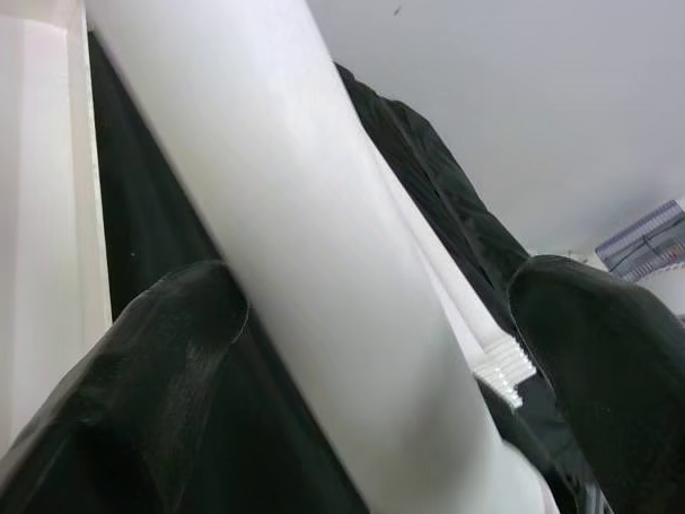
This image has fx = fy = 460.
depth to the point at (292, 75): 0.076 metres
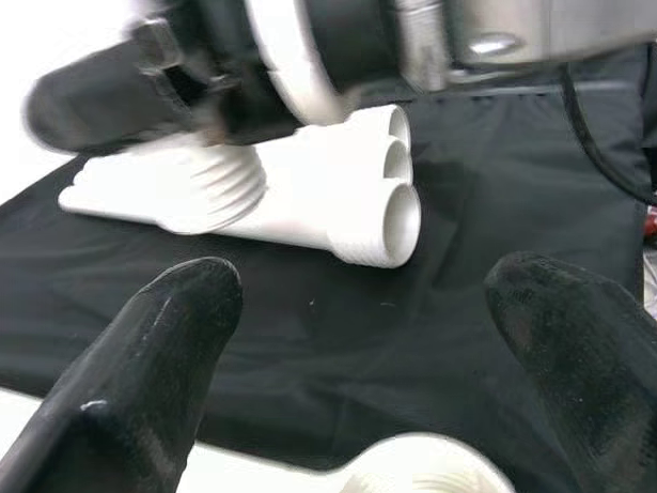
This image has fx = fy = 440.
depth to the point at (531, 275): 0.086 metres
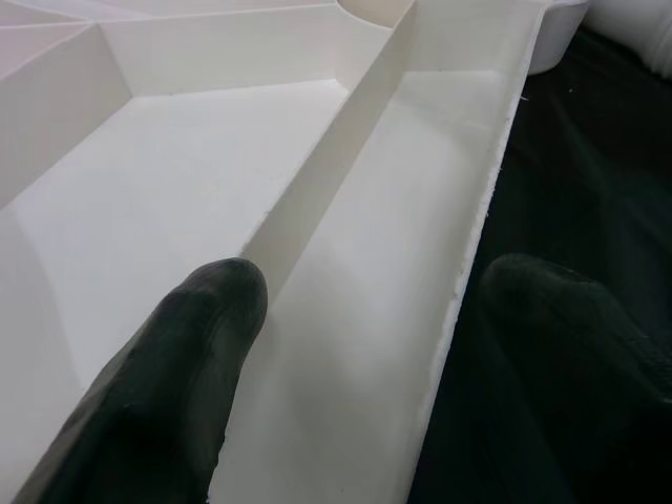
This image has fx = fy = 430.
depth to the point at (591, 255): 0.174 metres
